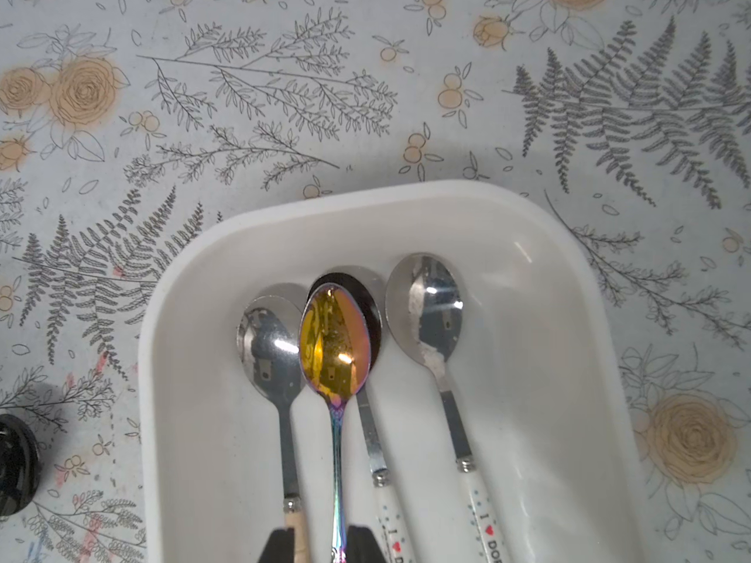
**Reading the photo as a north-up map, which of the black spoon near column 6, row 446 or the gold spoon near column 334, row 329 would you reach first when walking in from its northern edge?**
the gold spoon

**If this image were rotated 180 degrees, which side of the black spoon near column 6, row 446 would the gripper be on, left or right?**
left

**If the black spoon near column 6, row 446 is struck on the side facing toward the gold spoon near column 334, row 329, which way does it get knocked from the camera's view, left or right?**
left

